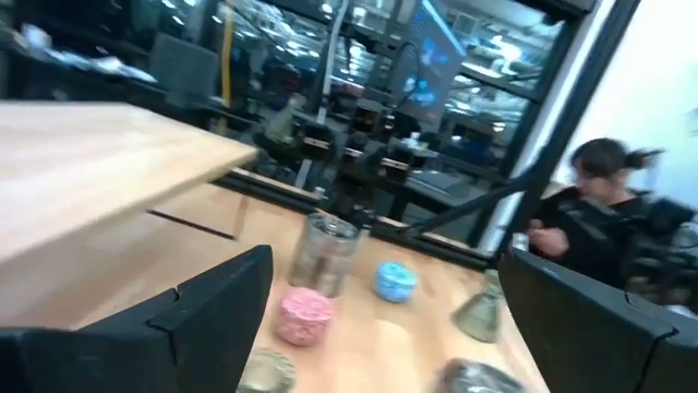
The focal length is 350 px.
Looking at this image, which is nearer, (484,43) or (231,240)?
(231,240)

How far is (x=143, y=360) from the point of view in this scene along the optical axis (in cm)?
5.2

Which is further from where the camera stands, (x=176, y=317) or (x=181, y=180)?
(x=181, y=180)

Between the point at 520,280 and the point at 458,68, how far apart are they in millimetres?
1763

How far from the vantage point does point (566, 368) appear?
7.8 centimetres

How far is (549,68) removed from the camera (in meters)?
3.635

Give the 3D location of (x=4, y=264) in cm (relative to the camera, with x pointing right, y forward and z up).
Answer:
(-14.5, 14.6, -2.7)

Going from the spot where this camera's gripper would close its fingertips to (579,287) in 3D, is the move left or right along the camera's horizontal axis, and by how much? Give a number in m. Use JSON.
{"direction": "right", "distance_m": 0.040}

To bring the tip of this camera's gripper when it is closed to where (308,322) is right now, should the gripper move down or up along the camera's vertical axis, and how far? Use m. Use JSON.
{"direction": "down", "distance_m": 0.104}

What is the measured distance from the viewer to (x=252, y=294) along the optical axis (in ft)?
0.297

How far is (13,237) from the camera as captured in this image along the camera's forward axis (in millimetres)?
159

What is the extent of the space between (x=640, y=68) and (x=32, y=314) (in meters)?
3.568

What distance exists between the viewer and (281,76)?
356.2cm

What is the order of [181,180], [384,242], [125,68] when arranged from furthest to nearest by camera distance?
1. [125,68]
2. [384,242]
3. [181,180]

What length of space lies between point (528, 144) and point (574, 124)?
3413 mm

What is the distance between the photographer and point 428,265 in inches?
28.07

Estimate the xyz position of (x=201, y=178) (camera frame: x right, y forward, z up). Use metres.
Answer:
(-0.141, 0.329, 0.021)

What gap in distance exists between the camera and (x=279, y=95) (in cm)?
359.2

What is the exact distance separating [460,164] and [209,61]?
8.727ft

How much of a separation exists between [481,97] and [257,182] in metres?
3.529

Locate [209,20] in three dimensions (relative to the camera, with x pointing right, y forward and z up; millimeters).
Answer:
(-1366, 3367, 1732)

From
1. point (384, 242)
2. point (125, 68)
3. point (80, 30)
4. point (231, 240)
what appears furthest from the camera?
point (80, 30)

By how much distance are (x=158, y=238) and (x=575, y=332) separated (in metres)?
0.503

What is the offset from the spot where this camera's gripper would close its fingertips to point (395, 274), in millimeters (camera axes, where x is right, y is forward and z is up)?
(54, 415, -91)

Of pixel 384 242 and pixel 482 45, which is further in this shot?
pixel 482 45

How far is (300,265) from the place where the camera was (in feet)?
1.541

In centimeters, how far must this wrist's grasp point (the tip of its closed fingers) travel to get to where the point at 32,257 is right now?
16.2
